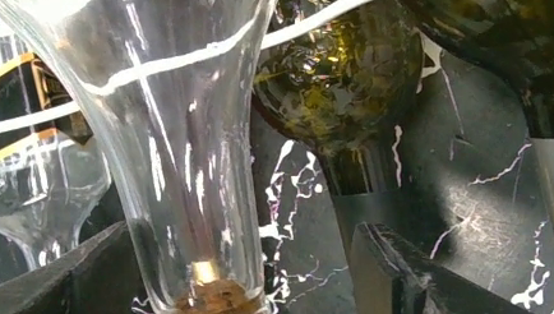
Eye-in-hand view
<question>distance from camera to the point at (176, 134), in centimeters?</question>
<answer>12.6 cm</answer>
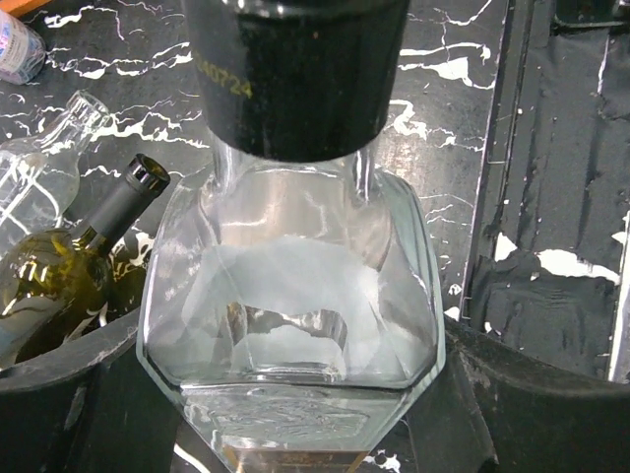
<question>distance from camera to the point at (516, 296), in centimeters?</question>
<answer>24.0 cm</answer>
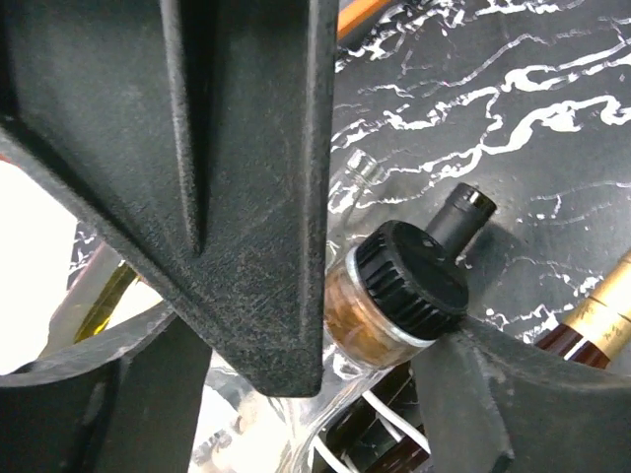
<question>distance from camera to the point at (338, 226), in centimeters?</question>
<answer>37.3 cm</answer>
